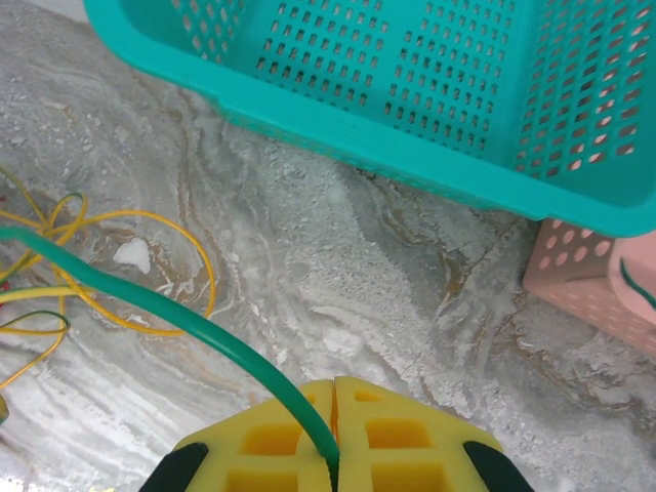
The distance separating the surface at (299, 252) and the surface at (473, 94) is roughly 17.0 centimetres.
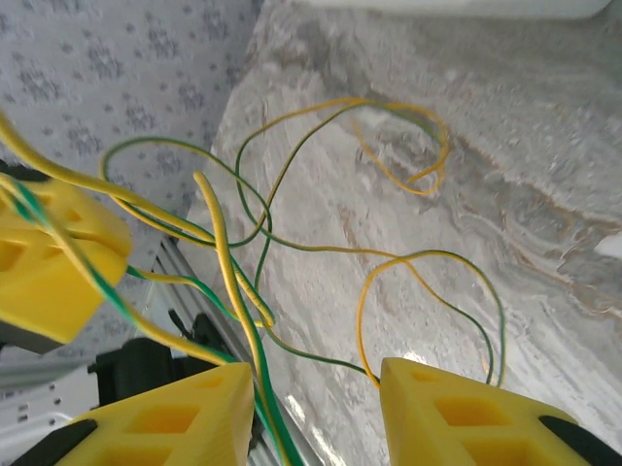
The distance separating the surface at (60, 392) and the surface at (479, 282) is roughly 40.3 centimetres.
